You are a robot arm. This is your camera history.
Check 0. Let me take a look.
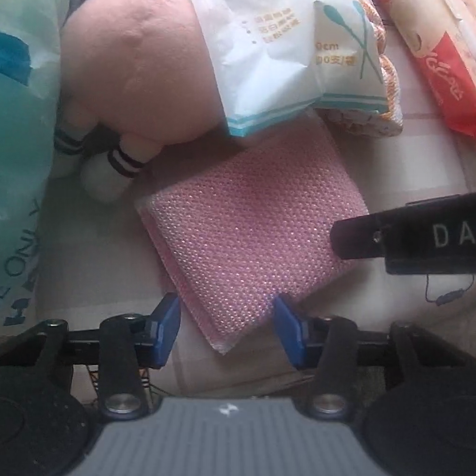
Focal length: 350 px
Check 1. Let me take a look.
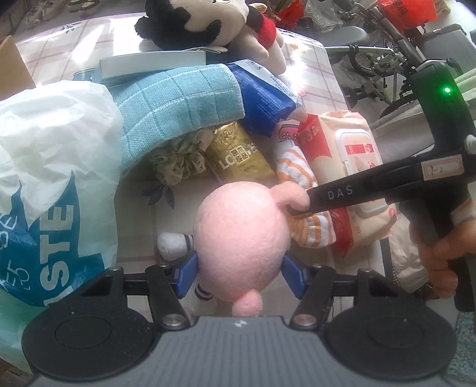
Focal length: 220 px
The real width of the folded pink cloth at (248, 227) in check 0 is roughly 113 millimetres.
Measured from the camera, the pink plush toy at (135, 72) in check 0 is 145 millimetres away.
